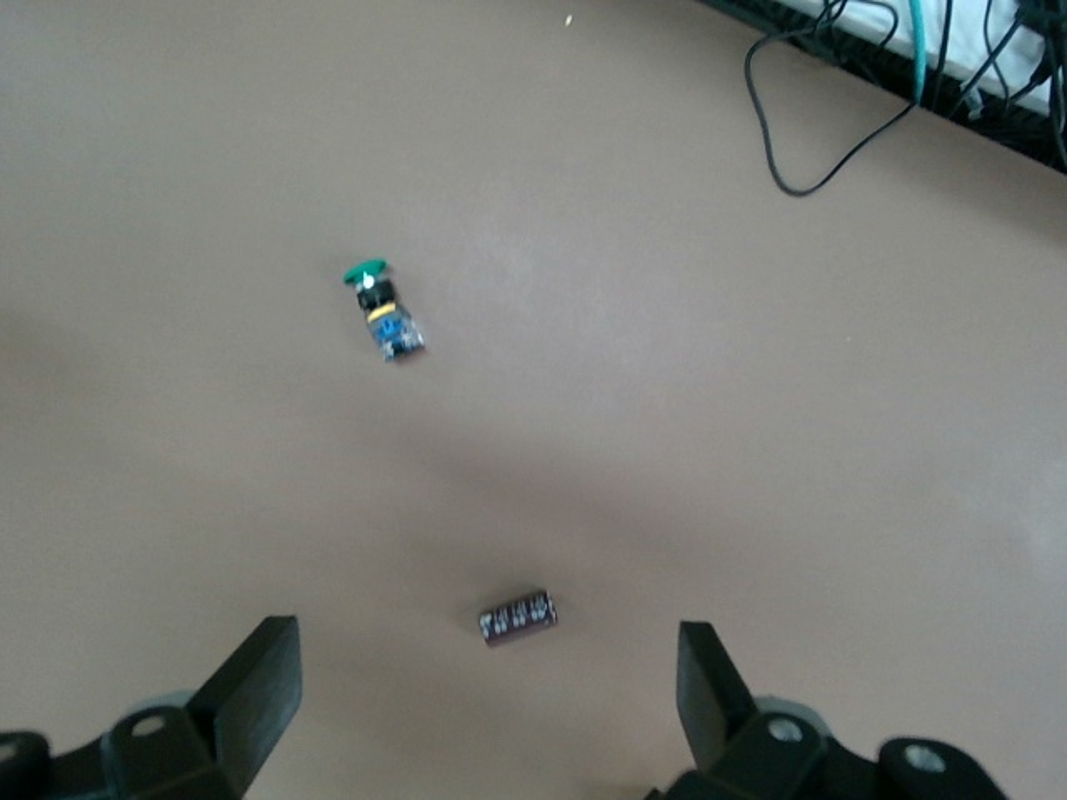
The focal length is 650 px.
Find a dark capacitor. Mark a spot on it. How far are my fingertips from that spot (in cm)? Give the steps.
Where the fingertips would meet: at (495, 637), depth ≈ 16.4 cm
Dark capacitor: at (515, 619), depth ≈ 54.0 cm
Ahead = object depth − fingertip depth = 54.0 − 16.4 = 37.6 cm
Right of the fingertips ≈ -0.7 cm
Down from the fingertips ≈ 12.2 cm
Total distance = √(ahead² + right² + down²) = √(37.6² + (-0.7)² + 12.2²) = 39.5 cm
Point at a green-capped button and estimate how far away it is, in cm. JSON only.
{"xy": [380, 310], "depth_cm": 51.0}
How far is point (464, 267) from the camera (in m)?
0.542
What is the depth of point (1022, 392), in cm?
54.7
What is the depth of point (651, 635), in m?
0.565
